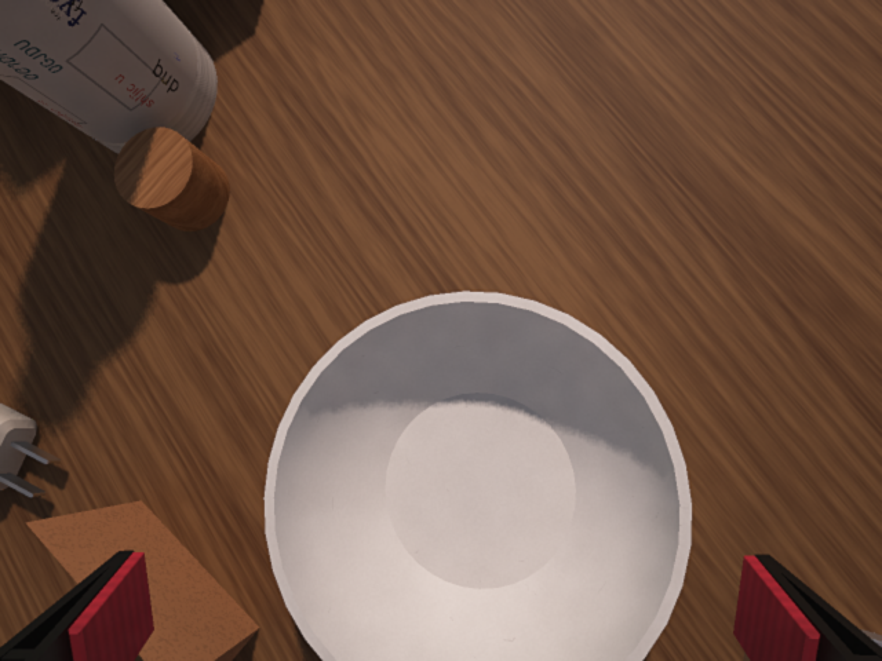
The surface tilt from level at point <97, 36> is 90 degrees.
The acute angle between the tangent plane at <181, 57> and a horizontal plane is 90 degrees.
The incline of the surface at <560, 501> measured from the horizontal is 1 degree.
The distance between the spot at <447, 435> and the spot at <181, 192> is 4.9 inches.
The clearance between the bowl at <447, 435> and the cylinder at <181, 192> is 3.3 inches.
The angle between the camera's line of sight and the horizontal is 77 degrees.
